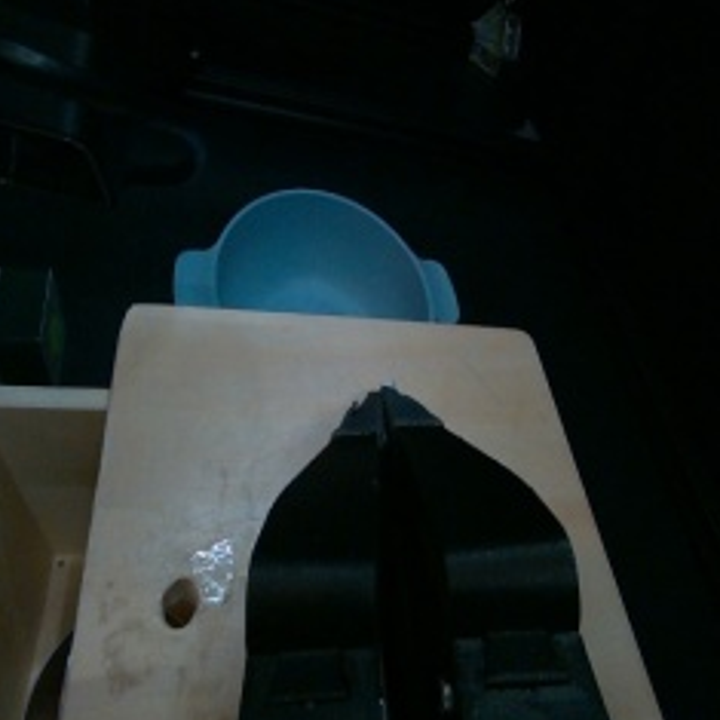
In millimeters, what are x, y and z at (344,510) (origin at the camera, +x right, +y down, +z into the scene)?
(-3, 20, 85)

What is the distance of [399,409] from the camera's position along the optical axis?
4.88 inches

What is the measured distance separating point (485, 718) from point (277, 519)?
0.129ft

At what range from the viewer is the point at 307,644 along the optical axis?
72mm

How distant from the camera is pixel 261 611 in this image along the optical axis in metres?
0.071

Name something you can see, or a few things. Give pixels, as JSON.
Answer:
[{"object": "wooden box", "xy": [212, 430]}]

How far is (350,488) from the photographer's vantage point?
0.091 m

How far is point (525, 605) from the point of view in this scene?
71 millimetres

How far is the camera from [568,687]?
68 mm

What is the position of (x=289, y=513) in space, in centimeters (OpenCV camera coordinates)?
(-1.2, 2.0, 8.4)

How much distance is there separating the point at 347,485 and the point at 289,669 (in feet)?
0.093

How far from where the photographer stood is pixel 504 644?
0.071 metres

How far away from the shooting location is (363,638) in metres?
0.072

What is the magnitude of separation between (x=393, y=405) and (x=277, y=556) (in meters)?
0.058
